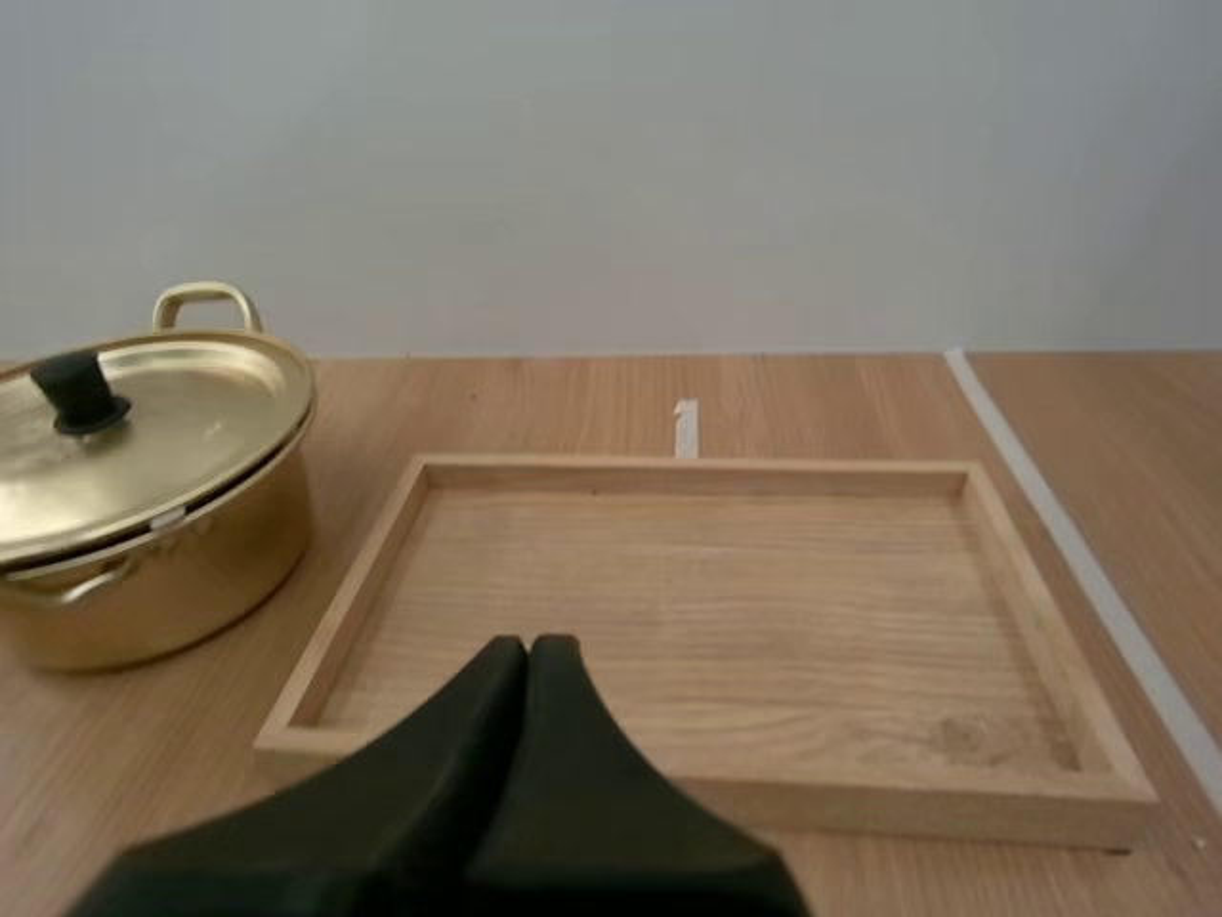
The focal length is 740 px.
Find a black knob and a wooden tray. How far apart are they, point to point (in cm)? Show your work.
Black knob: pixel (73, 383), depth: about 27.7 cm
Wooden tray: pixel (829, 644), depth: about 26.7 cm
Difference across the image: about 29.8 cm
Depth difference = 27.7 - 26.7 = 1.0 cm
Straight-line distance = sqrt(difference across the image^2 + depth difference^2) = sqrt(29.8^2 + 1.0^2) = 29.8 cm
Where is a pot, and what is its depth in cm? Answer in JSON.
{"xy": [155, 495], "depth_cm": 25.4}
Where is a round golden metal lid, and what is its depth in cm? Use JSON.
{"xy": [218, 400], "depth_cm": 31.1}
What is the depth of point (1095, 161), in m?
0.387
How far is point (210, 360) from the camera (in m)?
0.345
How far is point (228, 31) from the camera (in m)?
0.387
